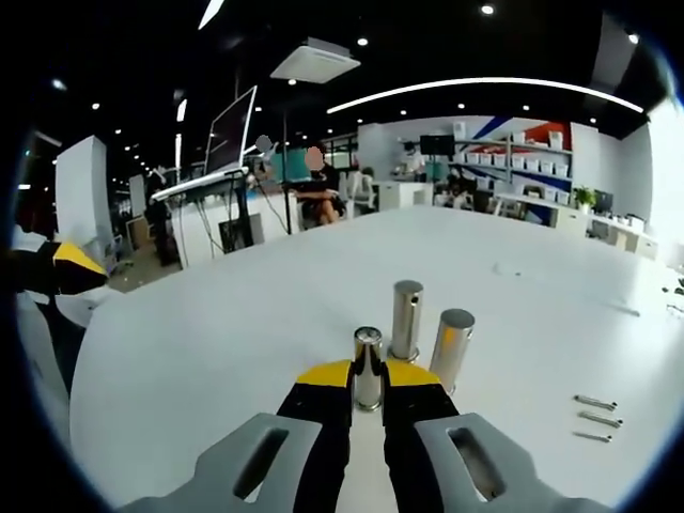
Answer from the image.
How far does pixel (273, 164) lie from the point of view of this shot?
1.661 m

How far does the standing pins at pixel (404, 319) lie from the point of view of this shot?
0.144 m

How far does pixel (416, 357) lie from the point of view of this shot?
0.162 m

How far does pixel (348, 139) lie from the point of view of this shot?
5.486 m

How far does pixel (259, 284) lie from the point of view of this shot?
0.290 m

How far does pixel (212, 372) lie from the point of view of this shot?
0.141 m

